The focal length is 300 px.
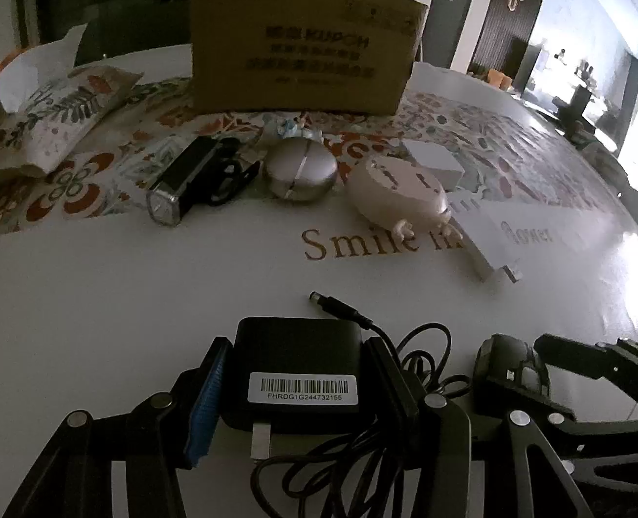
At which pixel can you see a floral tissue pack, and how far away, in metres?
(61,124), 0.177 metres

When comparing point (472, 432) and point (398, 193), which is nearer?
point (472, 432)

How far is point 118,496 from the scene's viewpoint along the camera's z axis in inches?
3.05

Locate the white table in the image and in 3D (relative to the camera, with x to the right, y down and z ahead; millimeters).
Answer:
(105, 288), at (-121, 16, 139)

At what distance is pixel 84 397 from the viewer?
0.10m

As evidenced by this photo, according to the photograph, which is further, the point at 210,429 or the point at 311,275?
the point at 311,275

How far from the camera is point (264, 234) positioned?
18.3cm

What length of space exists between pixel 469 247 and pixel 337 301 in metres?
0.11

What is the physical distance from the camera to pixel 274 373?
9.7 cm

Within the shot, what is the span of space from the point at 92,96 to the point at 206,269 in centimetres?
25.3

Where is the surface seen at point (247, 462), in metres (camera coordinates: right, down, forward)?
(-0.029, 0.087, 0.105)

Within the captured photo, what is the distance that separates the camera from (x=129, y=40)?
0.48m

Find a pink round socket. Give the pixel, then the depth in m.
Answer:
[396,195], 0.171 m

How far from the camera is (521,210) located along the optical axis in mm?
269

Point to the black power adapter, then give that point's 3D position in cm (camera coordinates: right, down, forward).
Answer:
(298, 371), at (-0.7, 3.9, 9.9)

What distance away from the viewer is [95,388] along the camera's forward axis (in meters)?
0.11

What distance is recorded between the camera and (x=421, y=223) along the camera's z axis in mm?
173

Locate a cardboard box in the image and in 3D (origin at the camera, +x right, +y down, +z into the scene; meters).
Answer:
(306, 65), at (-0.009, -0.187, 0.248)

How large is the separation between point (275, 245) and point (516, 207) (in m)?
0.26

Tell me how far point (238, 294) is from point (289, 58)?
22.5cm

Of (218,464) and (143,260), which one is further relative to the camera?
(143,260)

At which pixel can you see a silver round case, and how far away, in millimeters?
[299, 169], 187 millimeters

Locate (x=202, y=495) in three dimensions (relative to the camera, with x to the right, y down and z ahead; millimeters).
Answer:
(-47, 100, 90)
